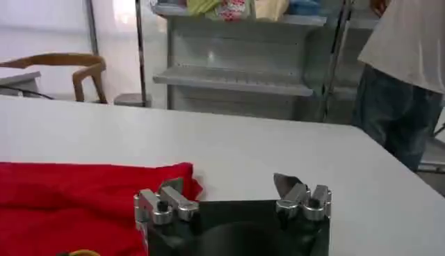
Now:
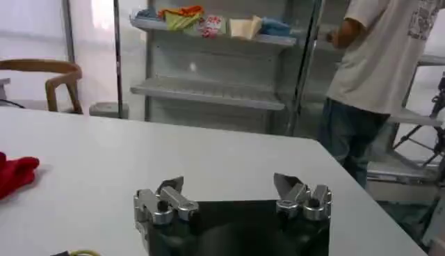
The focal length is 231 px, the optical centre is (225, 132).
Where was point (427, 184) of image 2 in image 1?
out of view
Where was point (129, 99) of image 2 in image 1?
[152, 89]
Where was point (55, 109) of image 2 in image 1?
[82, 101]
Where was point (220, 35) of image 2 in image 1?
[244, 17]
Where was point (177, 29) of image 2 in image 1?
[199, 13]
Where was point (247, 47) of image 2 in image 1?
[272, 30]
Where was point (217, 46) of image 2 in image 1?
[239, 31]
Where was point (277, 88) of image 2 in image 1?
[304, 73]
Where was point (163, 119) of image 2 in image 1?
[186, 108]
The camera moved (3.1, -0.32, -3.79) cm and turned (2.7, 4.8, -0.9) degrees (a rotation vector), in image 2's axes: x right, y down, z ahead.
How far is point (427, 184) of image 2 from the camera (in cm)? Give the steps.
Same point in image 1: out of view, so can't triangulate
Depth ≈ 142.3 cm
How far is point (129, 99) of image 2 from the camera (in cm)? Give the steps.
Same point in image 1: (152, 89)
Lens distortion: small
With the camera's turn undone = (152, 89) rotated by (-2.7, -4.8, 0.9) degrees = (131, 98)
Disparity in x = 131 − 129 = 2 px, too small to triangulate
Depth ≈ 134.9 cm
